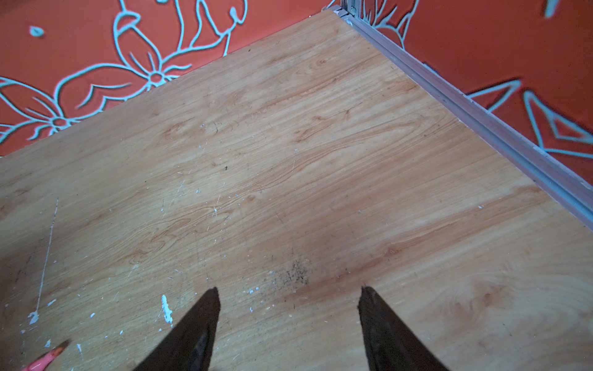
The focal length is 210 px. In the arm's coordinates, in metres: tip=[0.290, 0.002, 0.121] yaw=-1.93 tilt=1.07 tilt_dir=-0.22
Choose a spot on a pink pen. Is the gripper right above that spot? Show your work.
Pink pen: pixel (50, 357)
Where the gripper would land: (318, 310)
Gap right in the picture ~ -0.270 m
Gap up in the picture ~ -0.034 m
Picture right, in the arm's axes = (cos(yaw), sin(yaw)) = (cos(-1.93), sin(-1.93)) = (-0.352, -0.936)
Picture up, in the arm's axes = (-sin(yaw), cos(yaw)) = (0.936, -0.352)
Move = gap right * picture right + gap up * picture up = -0.270 * (-0.352, -0.936) + (-0.034) * (0.936, -0.352) = (0.063, 0.265) m
Goal = tip + move = (0.290, 0.002) + (0.063, 0.265) = (0.353, 0.267) m
Length of the move = sqrt(0.063**2 + 0.265**2) = 0.272 m
Lined up (within 0.02 m)? 0.272 >= 0.02, so no
